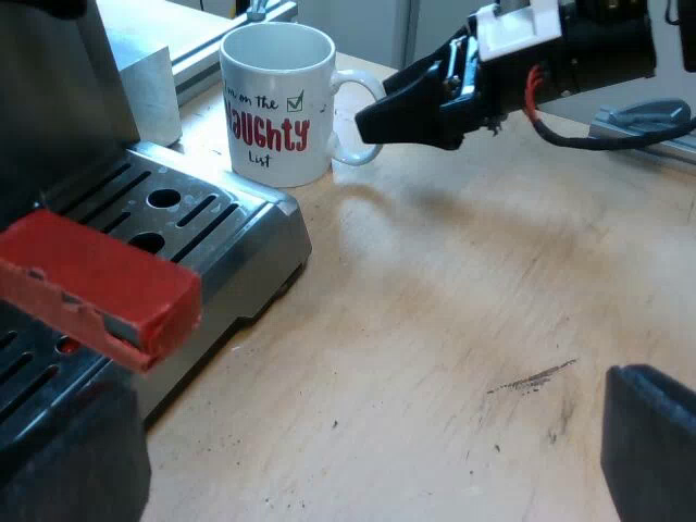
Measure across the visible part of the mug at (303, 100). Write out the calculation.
Physical size ~ 11.8 cm
Edges: (295, 23), (312, 180)
Apparent size = sqrt((312 - 295)**2 + (180 - 23)**2) = 158 px
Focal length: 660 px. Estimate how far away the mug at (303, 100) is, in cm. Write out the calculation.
Distance from the camera = focal length * physical size / apparent size = 660 * 11.8 / 158 = 49.3 cm
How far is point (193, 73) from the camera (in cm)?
58.1
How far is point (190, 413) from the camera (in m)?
0.349
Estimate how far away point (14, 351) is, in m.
0.304
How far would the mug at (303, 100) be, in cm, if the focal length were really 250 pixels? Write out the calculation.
Distance from the camera = focal length * physical size / apparent size = 250 * 11.8 / 158 = 18.7 cm
